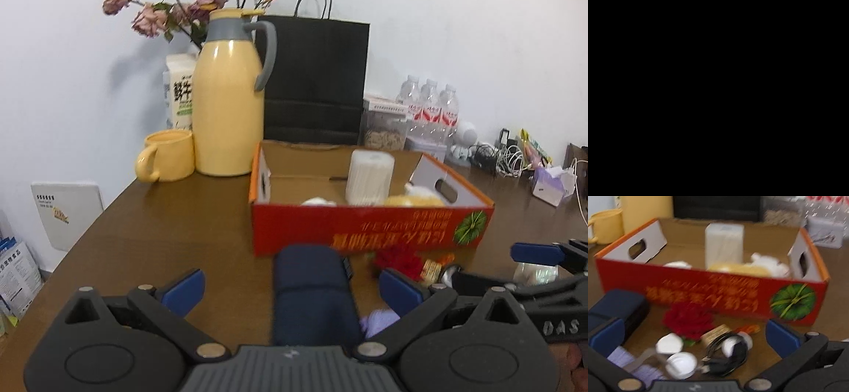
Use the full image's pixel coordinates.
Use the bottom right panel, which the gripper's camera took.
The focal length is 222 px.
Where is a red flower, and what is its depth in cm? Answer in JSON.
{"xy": [689, 319], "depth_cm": 25.1}
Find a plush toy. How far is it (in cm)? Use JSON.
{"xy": [755, 268], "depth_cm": 29.1}
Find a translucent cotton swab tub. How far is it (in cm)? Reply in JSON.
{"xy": [723, 241], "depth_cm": 37.3}
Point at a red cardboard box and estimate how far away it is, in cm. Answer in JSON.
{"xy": [710, 287], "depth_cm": 27.4}
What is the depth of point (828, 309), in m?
0.292
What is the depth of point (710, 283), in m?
0.272
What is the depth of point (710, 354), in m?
0.221
